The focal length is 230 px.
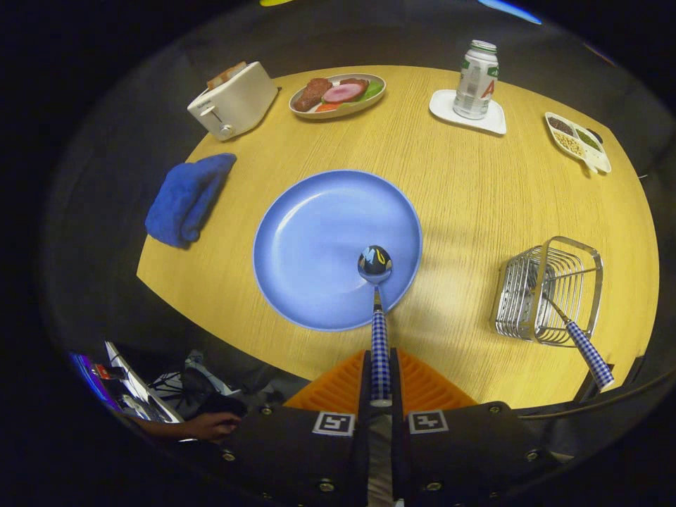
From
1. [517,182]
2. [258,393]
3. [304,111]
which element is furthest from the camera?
[258,393]

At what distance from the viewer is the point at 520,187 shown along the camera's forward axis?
238mm

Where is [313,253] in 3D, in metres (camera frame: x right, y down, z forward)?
(-0.031, -0.001, 0.284)

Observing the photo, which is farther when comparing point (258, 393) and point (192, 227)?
point (258, 393)

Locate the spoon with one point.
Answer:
[375,264]

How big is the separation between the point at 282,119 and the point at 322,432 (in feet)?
1.831

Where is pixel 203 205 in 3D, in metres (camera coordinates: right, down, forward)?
(-0.235, -0.094, 0.343)

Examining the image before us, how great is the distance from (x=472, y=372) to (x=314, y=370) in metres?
0.188

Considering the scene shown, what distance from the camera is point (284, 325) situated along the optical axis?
274 millimetres

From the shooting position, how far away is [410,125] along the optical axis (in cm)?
32.1

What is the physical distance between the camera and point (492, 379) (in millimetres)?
182

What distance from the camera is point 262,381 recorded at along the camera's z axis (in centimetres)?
63.8

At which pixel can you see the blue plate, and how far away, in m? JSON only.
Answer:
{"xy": [320, 239], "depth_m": 0.286}

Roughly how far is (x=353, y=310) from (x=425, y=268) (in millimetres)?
98

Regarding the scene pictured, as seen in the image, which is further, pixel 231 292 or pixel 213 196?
pixel 213 196

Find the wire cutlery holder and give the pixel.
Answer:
(550, 290)

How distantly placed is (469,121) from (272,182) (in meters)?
0.355

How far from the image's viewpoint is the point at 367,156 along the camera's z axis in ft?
1.042

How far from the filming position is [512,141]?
0.263 m

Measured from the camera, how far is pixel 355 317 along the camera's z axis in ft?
0.773
